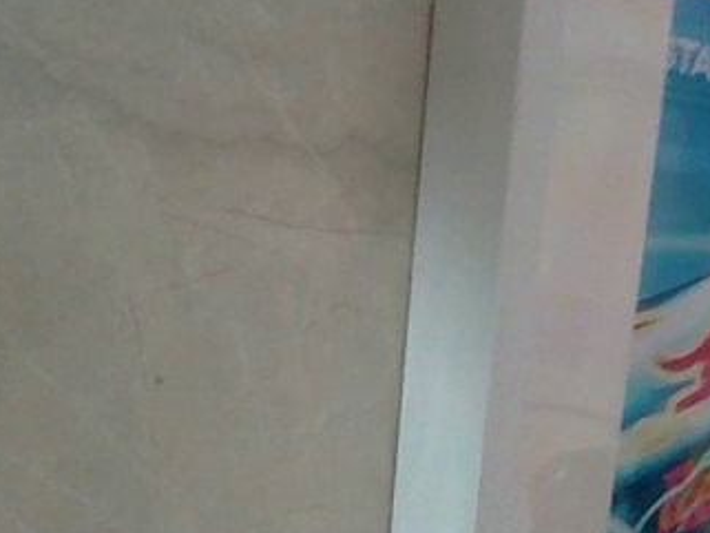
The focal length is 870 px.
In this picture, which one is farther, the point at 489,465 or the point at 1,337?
the point at 489,465

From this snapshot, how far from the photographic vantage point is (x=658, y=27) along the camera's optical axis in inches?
8.14

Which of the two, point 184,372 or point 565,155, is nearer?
point 184,372

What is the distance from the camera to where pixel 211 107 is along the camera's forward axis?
149 mm

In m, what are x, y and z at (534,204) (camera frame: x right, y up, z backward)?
(0.034, 0.012, -0.164)

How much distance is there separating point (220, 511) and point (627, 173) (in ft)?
0.401

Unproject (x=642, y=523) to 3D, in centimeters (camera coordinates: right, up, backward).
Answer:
(8.1, -7.3, -23.5)

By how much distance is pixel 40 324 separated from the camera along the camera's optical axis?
5.42 inches

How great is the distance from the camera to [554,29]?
6.50 inches

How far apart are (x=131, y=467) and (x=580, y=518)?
0.395 ft

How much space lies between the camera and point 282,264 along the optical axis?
0.529 ft

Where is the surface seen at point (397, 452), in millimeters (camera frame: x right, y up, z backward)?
(9, -40, -186)

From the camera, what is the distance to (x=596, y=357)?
8.29 inches

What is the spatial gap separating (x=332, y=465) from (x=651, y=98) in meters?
0.117

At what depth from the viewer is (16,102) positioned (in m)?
0.131

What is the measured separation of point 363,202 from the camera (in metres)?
0.170

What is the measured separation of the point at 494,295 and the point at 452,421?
0.028 metres

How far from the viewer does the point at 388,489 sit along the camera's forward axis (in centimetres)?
18.6

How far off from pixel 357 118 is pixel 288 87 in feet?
0.052

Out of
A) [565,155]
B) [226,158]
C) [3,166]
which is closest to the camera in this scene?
[3,166]

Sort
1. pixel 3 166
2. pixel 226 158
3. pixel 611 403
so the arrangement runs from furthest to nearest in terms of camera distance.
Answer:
pixel 611 403
pixel 226 158
pixel 3 166

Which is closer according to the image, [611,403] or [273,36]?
[273,36]

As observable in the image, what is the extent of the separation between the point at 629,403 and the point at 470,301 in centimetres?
8.0
